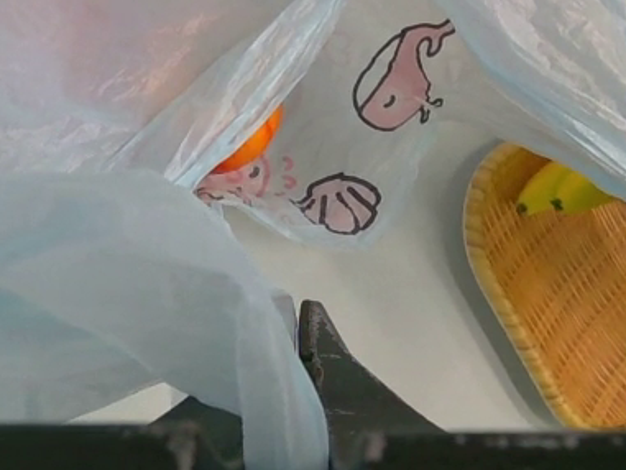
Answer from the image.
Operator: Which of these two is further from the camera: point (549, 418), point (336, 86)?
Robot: point (549, 418)
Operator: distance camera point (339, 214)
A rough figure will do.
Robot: approx. 34 centimetres
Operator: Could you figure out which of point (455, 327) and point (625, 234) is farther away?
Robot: point (625, 234)
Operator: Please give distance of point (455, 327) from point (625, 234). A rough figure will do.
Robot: approx. 15 centimetres
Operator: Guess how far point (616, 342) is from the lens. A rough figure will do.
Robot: approx. 42 centimetres
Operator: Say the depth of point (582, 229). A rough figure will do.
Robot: approx. 43 centimetres
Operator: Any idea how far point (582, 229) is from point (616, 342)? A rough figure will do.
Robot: approx. 8 centimetres
